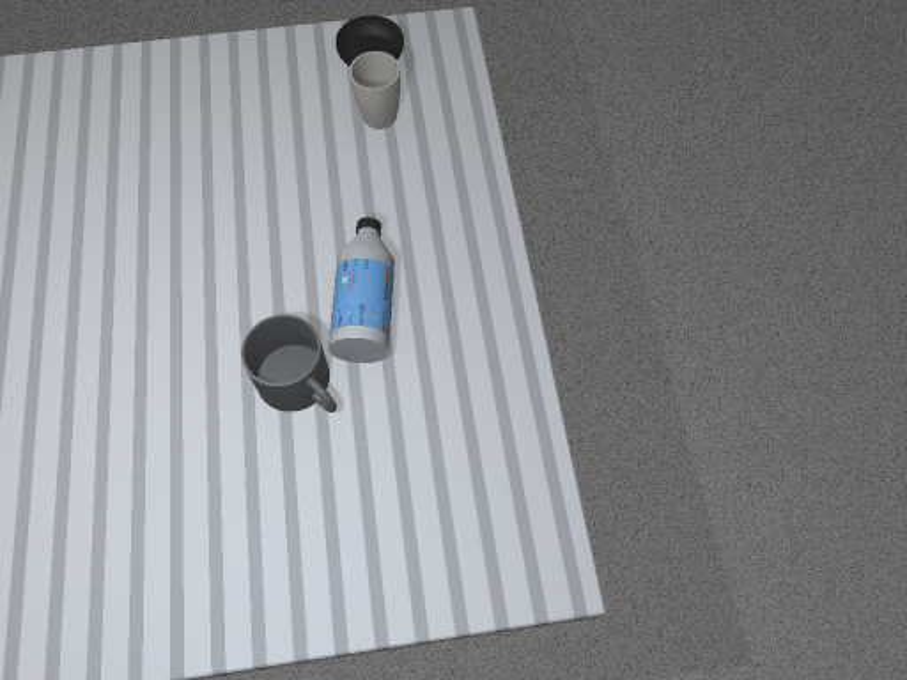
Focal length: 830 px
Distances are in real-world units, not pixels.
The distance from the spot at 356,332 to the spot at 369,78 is 38.4 centimeters.
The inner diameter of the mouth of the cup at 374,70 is 5.9 centimeters.
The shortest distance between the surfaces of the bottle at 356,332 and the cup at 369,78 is 16.6 centimeters.
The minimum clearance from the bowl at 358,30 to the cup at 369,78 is 3.5 centimeters.
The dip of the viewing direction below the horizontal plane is 64°.
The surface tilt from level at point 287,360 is 0°.
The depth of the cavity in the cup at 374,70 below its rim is 8.1 centimeters.
